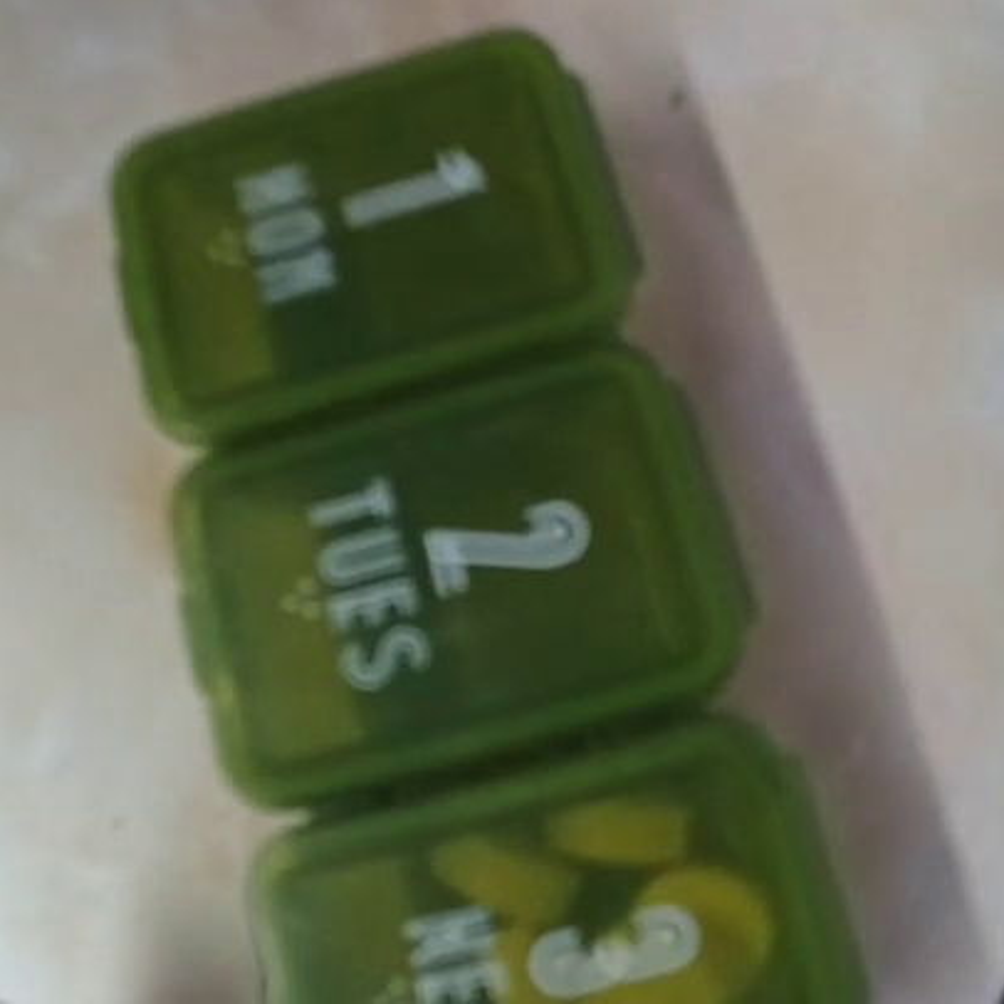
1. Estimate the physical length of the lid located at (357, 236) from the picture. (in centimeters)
That's around 4.2 centimeters.
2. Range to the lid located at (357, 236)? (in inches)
The lid located at (357, 236) sits about 4.0 inches away.
